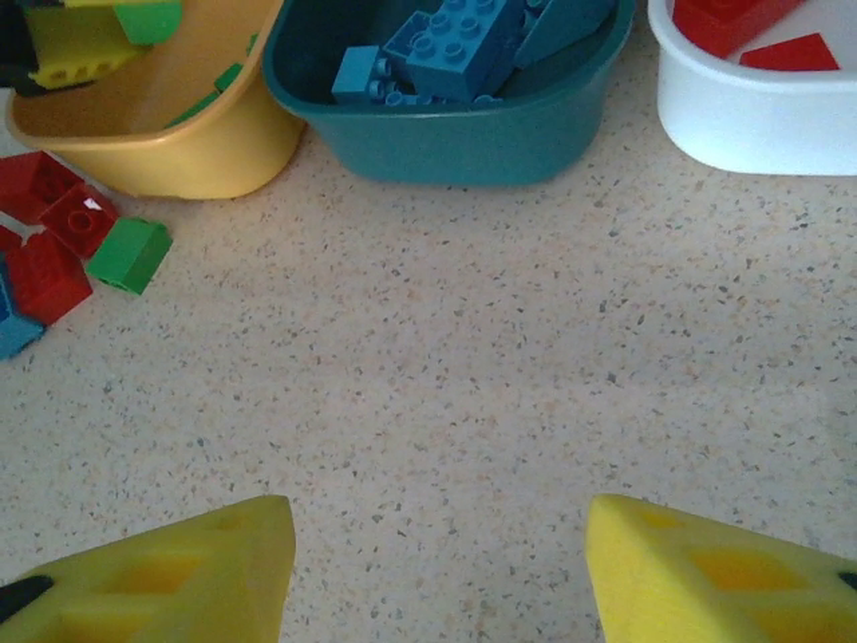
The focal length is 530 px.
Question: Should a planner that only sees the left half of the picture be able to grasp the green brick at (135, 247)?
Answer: yes

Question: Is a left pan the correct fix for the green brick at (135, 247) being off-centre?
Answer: yes

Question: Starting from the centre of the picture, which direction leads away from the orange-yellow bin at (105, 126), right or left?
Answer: right

